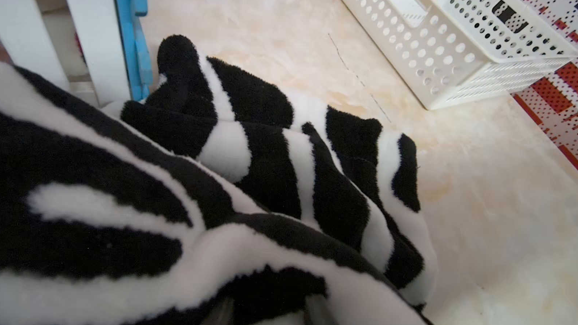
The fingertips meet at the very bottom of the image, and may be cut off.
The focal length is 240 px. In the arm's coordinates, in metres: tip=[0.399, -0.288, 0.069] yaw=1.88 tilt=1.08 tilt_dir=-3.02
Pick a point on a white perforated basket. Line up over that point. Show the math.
White perforated basket: at (428, 7)
Going straight down, the gripper lands at: (233, 321)
Error right in the image ≈ 0.187 m
Error up in the image ≈ 0.294 m
Image right, in the arm's axes = (cos(yaw), sin(yaw)) = (cos(1.88), sin(1.88)) = (-0.304, 0.953)
Image up, in the arm's axes = (-sin(yaw), cos(yaw)) = (-0.953, -0.304)
Move = error right × image right + error up × image up = 0.187 × (-0.304, 0.953) + 0.294 × (-0.953, -0.304) = (-0.337, 0.089) m
Target = tip + move = (0.399, -0.288) + (-0.337, 0.089) = (0.062, -0.199) m
Distance to move = √((-0.337)² + 0.089²) = 0.349 m
Lined up already (within 0.02 m)? 0.349 ≥ 0.02, so no
